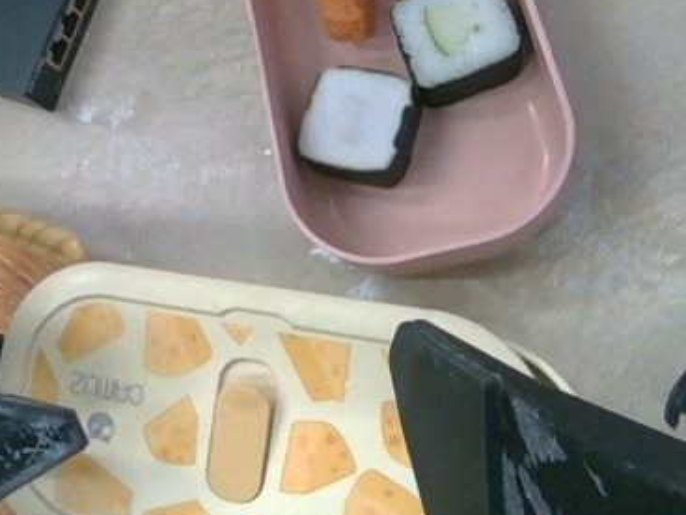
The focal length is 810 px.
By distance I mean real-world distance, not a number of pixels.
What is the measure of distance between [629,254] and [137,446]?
0.187 meters

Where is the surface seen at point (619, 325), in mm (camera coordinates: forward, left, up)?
(309, -94, -23)

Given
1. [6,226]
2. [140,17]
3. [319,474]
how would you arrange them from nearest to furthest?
[319,474] < [6,226] < [140,17]

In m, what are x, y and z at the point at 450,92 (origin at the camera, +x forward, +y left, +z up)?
(0.318, -0.039, 0.063)

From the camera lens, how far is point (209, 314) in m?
0.275

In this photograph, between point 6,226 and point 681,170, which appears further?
point 6,226

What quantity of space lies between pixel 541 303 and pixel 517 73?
0.086 metres

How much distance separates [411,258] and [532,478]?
0.187 m

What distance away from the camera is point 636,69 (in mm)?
323

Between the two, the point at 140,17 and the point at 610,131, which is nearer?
the point at 610,131

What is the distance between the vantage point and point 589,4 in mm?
331

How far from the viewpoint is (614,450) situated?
91 millimetres

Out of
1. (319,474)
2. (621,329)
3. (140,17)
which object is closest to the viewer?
(319,474)

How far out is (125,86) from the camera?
0.375m

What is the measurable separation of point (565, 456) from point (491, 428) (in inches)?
0.75

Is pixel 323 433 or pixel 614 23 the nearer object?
pixel 323 433

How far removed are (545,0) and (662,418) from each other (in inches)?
6.36

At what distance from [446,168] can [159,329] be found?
12.8cm

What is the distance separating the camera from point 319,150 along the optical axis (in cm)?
31.5

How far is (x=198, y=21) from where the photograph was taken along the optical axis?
372mm

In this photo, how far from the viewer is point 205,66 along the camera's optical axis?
0.367 metres

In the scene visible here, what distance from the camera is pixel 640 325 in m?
0.307

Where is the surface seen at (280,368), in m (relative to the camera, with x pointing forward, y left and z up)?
(0.276, 0.022, -0.037)
